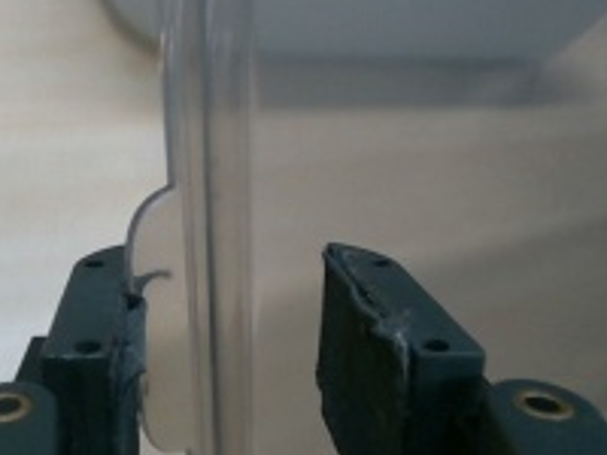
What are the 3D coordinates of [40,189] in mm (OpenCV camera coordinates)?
(-86, -13, 206)

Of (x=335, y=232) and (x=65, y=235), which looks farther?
(x=335, y=232)

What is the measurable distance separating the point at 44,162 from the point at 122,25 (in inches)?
3.42

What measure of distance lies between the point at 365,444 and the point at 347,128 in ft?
0.71

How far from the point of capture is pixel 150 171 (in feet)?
0.77

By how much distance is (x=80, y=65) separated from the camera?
9.68 inches

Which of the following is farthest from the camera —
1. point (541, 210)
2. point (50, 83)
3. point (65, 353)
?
point (541, 210)

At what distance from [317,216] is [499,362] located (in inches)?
3.65

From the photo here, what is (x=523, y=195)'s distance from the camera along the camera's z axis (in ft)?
1.13

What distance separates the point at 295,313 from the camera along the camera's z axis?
230mm

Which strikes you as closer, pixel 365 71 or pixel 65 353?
pixel 65 353

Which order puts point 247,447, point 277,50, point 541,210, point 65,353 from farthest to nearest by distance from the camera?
1. point 541,210
2. point 277,50
3. point 247,447
4. point 65,353

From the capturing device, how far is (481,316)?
28.2 centimetres

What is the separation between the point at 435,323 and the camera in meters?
0.08

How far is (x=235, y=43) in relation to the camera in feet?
0.85

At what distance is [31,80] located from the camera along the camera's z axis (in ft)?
0.75

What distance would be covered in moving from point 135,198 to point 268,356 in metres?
0.07

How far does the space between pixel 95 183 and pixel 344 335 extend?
0.495 feet

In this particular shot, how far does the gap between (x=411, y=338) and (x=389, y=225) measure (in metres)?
0.20

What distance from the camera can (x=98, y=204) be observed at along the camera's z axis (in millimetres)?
215

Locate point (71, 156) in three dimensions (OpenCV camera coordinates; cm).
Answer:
(-8.1, -2.5, 22.0)

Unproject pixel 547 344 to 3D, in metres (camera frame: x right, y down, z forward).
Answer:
(0.100, 0.049, 0.297)

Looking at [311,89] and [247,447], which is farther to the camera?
[311,89]
